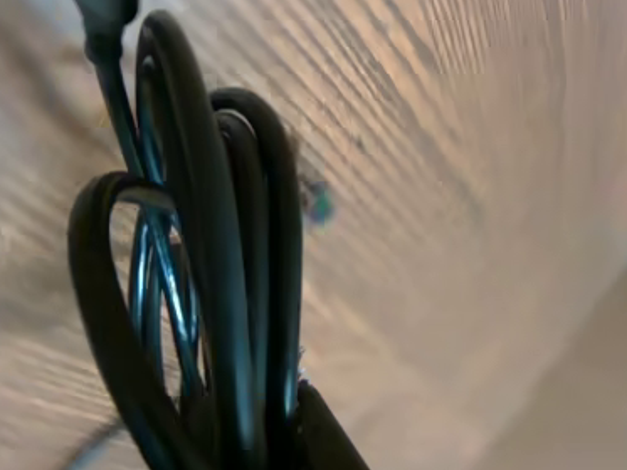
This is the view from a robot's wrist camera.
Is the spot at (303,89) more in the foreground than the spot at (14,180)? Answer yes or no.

no

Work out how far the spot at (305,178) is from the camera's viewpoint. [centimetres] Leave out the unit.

24.3

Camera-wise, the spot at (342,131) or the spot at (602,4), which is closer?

spot at (342,131)

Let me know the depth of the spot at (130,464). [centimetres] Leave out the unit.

26.5

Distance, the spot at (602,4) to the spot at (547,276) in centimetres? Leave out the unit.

31.5

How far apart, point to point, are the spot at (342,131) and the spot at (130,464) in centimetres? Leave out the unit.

19.0

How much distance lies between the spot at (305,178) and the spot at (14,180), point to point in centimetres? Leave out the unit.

12.3

